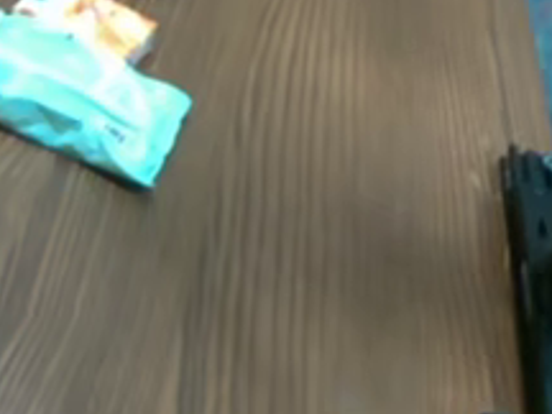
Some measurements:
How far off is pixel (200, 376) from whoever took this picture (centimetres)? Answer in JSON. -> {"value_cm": 42.2}
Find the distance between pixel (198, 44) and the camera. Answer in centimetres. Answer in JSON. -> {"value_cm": 59.9}
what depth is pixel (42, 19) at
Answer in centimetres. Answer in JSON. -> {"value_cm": 52.1}
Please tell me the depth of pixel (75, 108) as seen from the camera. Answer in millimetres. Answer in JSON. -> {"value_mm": 483}
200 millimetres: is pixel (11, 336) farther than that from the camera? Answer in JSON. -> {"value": true}
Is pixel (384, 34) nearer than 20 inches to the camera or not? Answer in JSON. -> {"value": false}
